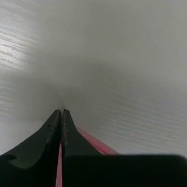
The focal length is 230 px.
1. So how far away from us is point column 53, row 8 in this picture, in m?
0.131
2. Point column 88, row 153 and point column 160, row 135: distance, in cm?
9.6
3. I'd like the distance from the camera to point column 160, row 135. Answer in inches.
6.5
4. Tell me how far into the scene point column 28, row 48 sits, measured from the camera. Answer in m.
0.134
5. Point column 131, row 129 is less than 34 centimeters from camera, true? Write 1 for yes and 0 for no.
1
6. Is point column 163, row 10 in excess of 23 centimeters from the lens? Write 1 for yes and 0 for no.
0
